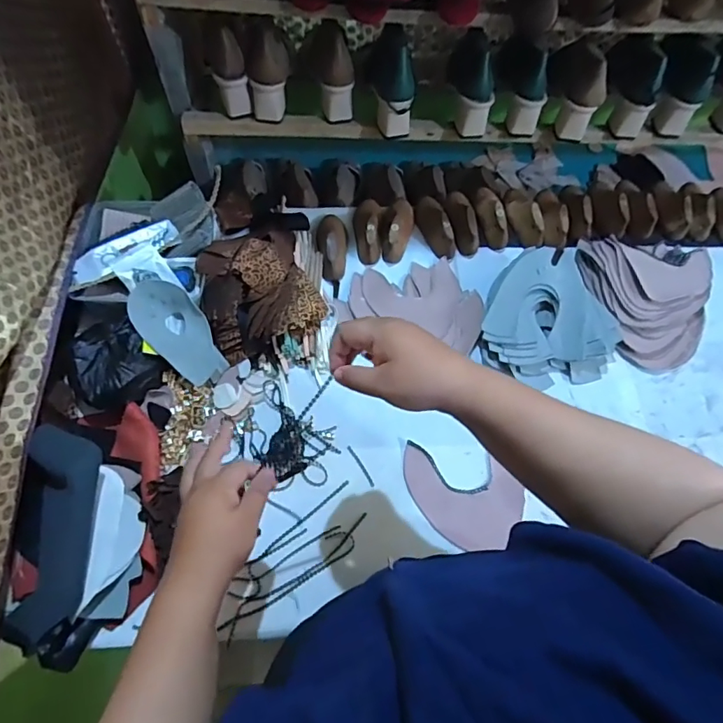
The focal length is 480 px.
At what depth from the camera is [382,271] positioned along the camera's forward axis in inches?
32.70

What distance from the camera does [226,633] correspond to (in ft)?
1.901

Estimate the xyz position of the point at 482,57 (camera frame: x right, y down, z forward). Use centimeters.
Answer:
(18.9, -47.2, 75.3)

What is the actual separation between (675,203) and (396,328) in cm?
77.9

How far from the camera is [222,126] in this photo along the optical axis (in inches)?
32.70

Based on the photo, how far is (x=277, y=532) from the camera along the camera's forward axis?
24.63 inches

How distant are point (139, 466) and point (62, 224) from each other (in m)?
0.384

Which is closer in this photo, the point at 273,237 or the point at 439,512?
the point at 439,512

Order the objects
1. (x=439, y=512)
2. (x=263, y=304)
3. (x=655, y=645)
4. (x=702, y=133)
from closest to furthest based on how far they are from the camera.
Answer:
(x=655, y=645) → (x=439, y=512) → (x=263, y=304) → (x=702, y=133)

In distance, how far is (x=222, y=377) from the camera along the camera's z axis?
714 mm

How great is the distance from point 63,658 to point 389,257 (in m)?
0.709

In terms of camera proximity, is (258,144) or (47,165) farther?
(258,144)

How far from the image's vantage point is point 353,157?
1.165 metres

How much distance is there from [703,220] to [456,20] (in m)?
0.567

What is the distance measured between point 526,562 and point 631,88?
0.854m

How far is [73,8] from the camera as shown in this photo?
80.3 centimetres

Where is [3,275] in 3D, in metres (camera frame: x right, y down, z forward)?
(-0.445, -0.107, 0.602)

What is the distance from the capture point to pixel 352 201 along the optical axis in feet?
3.208

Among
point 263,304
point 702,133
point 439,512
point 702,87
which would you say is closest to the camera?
point 439,512

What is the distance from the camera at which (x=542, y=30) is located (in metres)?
0.671

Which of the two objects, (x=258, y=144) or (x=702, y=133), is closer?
(x=702, y=133)

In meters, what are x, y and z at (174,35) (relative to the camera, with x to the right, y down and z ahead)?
(-0.296, -0.517, 0.767)

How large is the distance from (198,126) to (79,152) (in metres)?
0.194
